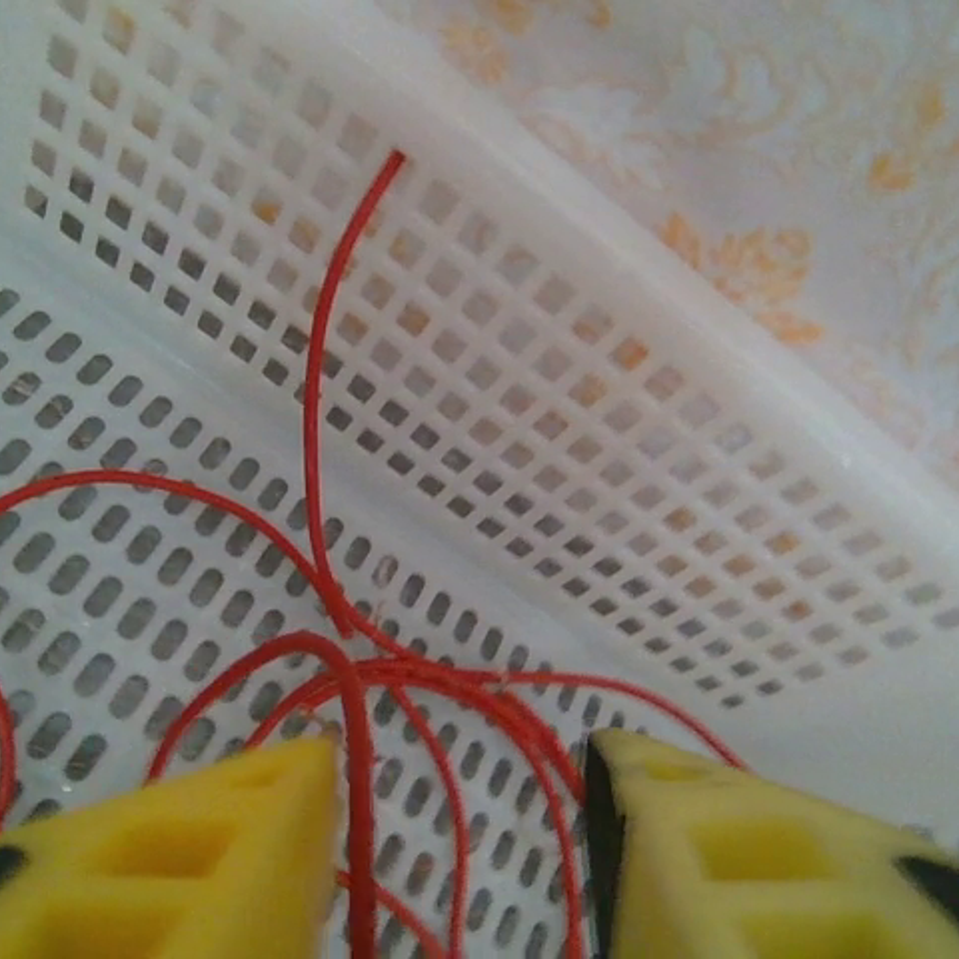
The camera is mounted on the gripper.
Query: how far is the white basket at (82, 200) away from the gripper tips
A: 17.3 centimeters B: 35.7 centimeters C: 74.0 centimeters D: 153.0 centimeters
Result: A
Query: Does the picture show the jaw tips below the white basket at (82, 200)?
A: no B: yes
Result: B
